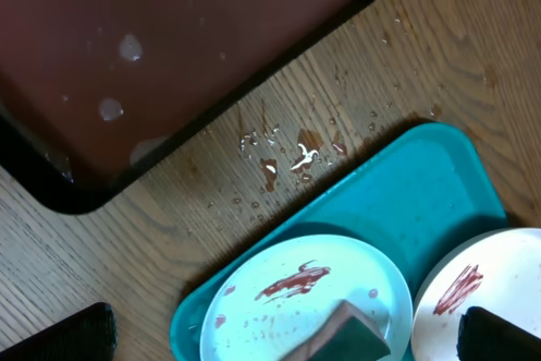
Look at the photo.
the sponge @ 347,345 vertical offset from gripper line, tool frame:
17.4 centimetres down
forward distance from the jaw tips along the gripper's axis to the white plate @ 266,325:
15.7 centimetres
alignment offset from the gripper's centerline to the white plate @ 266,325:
1.8 centimetres left, then 16.3 centimetres down
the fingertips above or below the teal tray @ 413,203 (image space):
Below
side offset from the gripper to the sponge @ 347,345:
5.2 centimetres right
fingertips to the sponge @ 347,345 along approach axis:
14.5 centimetres
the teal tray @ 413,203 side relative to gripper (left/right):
Right
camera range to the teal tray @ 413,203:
31.2 centimetres
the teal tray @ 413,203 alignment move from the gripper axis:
11.1 centimetres right, then 7.0 centimetres down
